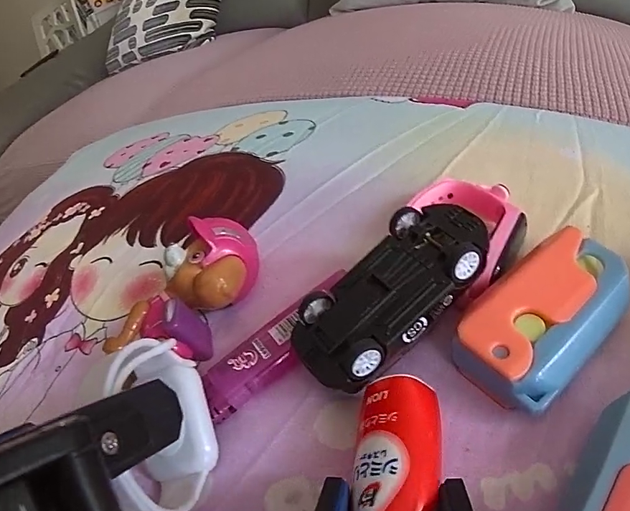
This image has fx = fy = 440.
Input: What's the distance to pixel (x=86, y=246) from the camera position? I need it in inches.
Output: about 10.8 inches
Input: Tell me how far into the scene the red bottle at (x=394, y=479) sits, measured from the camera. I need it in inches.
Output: about 3.8 inches
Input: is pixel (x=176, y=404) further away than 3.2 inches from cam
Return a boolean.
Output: true
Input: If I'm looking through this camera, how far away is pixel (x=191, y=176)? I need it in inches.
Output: about 11.5 inches
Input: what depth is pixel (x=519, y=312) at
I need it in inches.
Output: about 5.0 inches
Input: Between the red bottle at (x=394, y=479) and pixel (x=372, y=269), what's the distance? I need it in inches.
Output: about 2.8 inches
